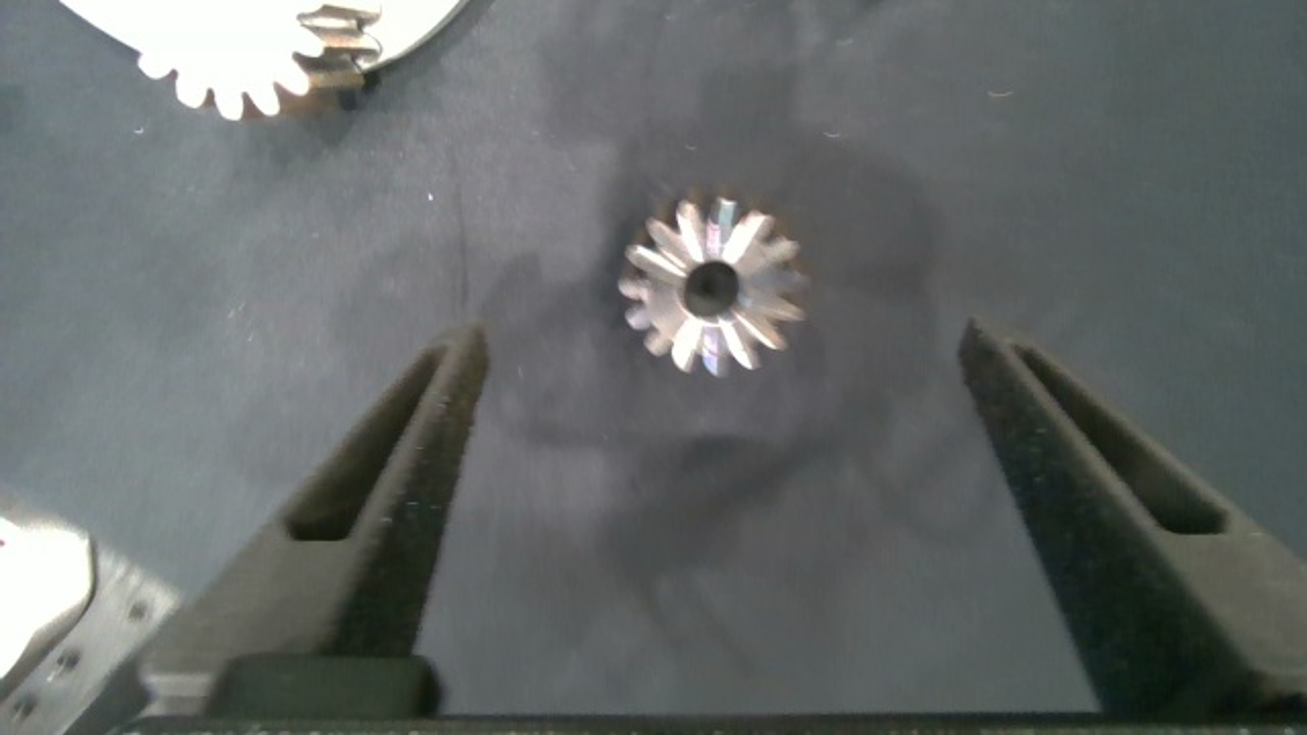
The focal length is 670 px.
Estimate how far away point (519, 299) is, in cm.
18.8
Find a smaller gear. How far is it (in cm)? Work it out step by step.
Location: (715, 278)
Endpoints: (634, 305), (795, 267)
Apparent size = √((795 - 634)² + (305 - 267)²) = 165 px
True size ≈ 4.0 cm
Depth = focal length × true size / apparent size = 670 × 4.0 / 165 = 16.2 cm
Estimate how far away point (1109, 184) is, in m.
0.166
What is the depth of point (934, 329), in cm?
18.5
